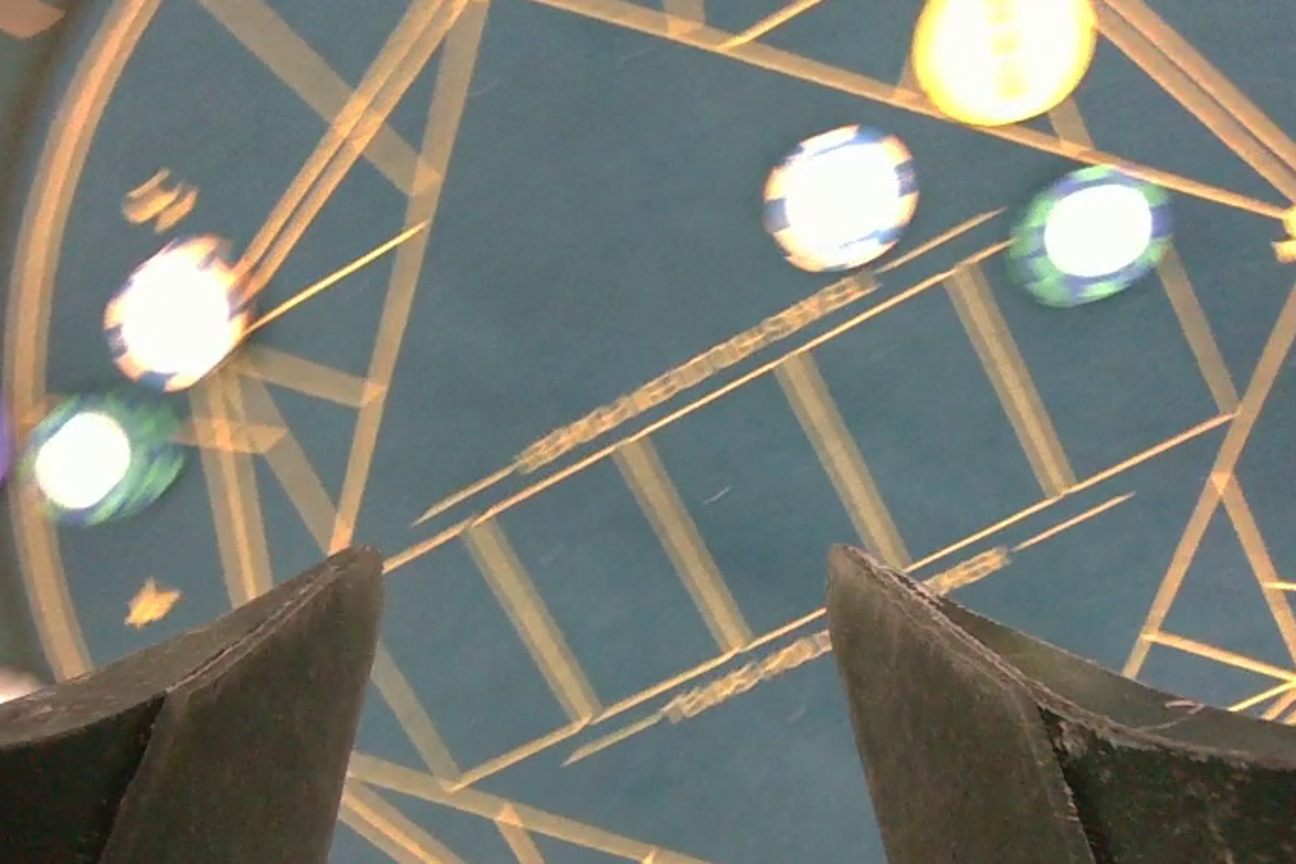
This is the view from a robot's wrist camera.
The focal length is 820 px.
- Would the blue-white chip near (840, 187) go between two walls 1.1 inches apart? Answer in JSON.
- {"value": false}
